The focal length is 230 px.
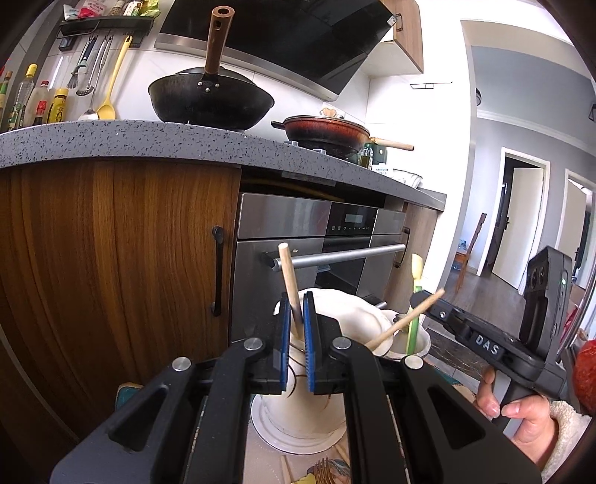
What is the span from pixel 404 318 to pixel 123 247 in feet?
1.044

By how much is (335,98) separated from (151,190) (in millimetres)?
1074

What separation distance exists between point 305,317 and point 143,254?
26.7 cm

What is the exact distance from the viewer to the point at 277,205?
38.2 centimetres

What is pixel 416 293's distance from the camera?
0.648 ft

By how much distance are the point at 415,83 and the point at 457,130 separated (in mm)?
392

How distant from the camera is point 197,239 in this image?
310mm

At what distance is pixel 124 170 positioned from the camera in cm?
21.4

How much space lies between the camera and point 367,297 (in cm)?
71.6

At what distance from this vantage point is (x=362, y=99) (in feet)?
3.890

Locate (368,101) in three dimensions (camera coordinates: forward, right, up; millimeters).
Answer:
(1207, 470, 913)

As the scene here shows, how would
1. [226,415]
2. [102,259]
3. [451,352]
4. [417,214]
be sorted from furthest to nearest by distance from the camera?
[451,352] → [417,214] → [102,259] → [226,415]

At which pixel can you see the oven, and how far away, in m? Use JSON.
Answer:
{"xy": [320, 238], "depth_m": 0.475}

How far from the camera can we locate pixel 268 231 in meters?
0.386

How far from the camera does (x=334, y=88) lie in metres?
0.928

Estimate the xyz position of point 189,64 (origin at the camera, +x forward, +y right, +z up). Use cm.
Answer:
(59.3, -39.5, 67.5)

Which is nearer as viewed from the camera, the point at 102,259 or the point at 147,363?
the point at 102,259

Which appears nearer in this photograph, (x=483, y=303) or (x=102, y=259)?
(x=102, y=259)
